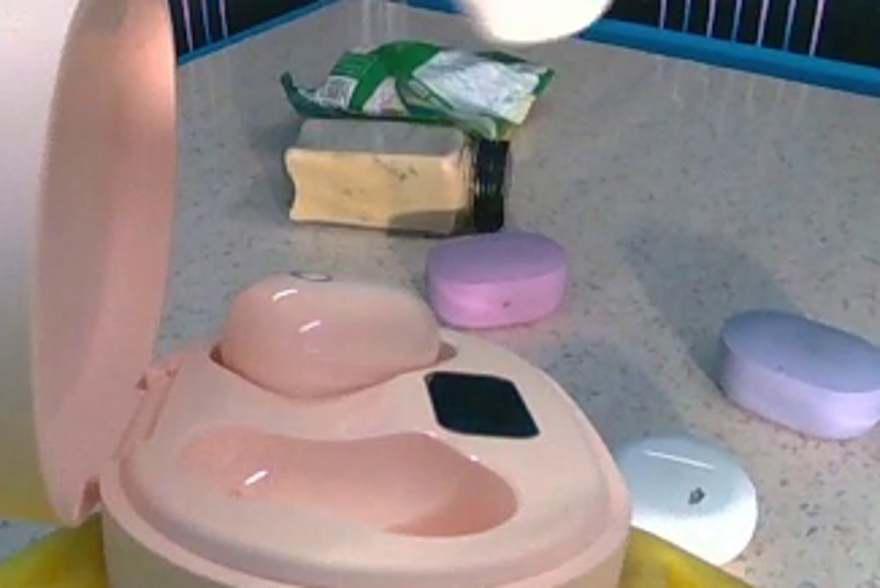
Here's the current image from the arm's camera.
Scanning this image left to right, as in English, would you reach the seated earbud located at (307, 337) after or before the centre?
Before
On which side should I place a label so it stays clear of the seated earbud located at (307, 337), left or right?
Right
In a largest-first ranking, would it be wrong to place the seated earbud located at (307, 337) ahead of the pink charging case located at (488, 283)?
Yes
With a close-up lens at one fixed working distance, which of the pink charging case located at (488, 283) or the seated earbud located at (307, 337) would take more scanning to image completely?
The pink charging case
